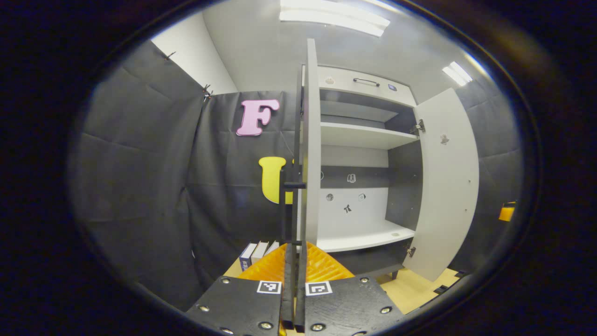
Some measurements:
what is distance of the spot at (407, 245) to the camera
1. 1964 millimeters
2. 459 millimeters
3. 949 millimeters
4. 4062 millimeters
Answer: 2
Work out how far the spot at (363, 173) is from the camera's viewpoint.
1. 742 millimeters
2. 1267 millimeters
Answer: 1
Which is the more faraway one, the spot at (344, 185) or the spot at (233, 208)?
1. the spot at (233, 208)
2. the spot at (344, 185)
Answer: 1
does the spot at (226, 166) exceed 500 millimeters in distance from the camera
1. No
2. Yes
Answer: 2
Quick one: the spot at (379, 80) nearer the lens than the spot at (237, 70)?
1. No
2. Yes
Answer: 2
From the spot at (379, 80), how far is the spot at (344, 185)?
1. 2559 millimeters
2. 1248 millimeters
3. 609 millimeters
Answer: 3
